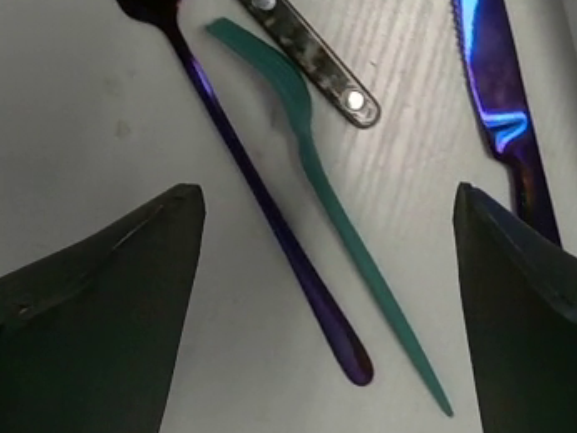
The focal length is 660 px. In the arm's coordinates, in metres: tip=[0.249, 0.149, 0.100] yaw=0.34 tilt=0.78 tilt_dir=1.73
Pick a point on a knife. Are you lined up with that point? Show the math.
Knife: pixel (484, 35)
Where the gripper would land, going straight down: (293, 143)
Gap right in the image ≈ 0.070 m
Gap up in the image ≈ 0.040 m
Image right, in the arm's axes = (cos(yaw), sin(yaw)) = (cos(0.34), sin(0.34)) = (0.943, 0.333)
Image up, in the arm's axes = (-sin(yaw), cos(yaw)) = (-0.333, 0.943)
Move = gap right · image right + gap up · image up = 0.070 · (0.943, 0.333) + 0.040 · (-0.333, 0.943) = (0.053, 0.061) m
Target = tip + move = (0.249, 0.149) + (0.053, 0.061) = (0.302, 0.210) m
Length of the move = √(0.053² + 0.061²) = 0.081 m
Lined up (within 0.02 m)? 0.081 ≥ 0.02, so no
